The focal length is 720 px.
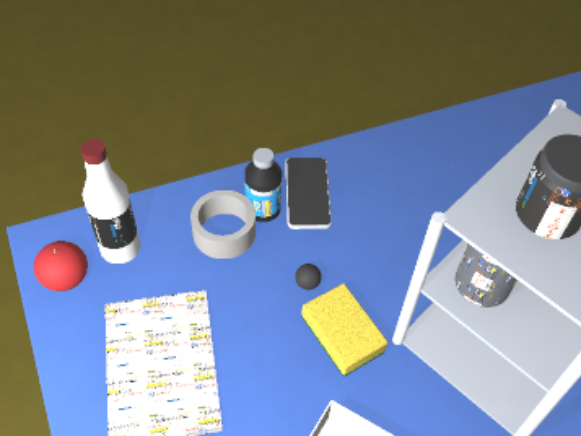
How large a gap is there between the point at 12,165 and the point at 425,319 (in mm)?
1434

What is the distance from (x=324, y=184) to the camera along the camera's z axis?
3.965ft

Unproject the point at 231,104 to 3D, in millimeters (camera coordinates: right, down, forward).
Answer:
(-179, -350, 2244)

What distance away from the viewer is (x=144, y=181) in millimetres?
2057

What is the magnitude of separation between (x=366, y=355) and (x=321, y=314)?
0.088 metres

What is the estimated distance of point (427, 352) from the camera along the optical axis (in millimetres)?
1036

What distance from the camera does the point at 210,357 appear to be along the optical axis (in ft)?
3.331

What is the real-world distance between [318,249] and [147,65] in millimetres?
1396

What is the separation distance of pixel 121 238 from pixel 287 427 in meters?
0.360

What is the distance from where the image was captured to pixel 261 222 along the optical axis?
1169 millimetres

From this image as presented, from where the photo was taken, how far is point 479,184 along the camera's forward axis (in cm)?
83.5

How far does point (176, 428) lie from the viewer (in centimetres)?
89.4

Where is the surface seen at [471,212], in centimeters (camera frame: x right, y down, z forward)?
(20.7, -0.6, 81.1)

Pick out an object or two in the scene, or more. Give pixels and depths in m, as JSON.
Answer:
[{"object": "phone", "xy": [308, 194], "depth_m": 1.195}, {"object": "bottle", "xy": [108, 205], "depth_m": 1.003}, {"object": "book", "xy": [160, 368], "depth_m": 1.004}]

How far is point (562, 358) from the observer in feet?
2.856
